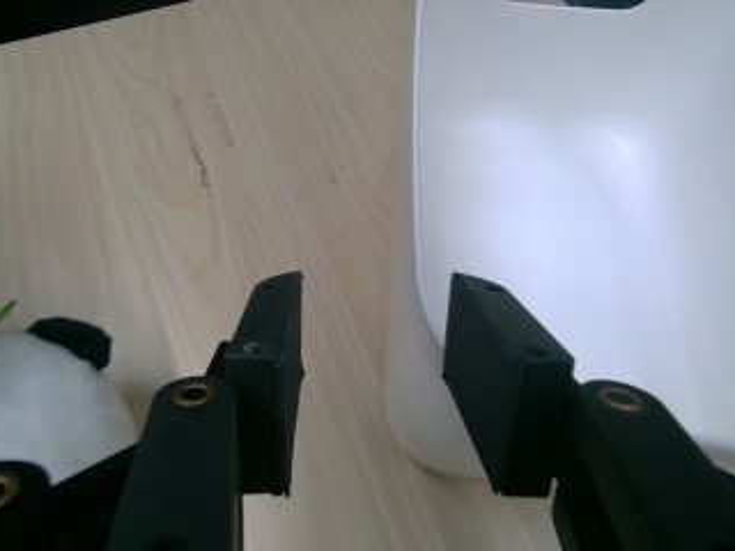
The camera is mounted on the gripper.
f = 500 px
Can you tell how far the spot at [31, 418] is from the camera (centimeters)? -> 16.8 cm
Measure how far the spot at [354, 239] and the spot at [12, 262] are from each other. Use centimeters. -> 21.1 cm
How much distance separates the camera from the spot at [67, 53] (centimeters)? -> 37.6 cm
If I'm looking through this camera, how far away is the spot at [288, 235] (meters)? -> 0.312 m
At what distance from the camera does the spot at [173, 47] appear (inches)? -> 15.3 in
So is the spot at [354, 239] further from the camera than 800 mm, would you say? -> no
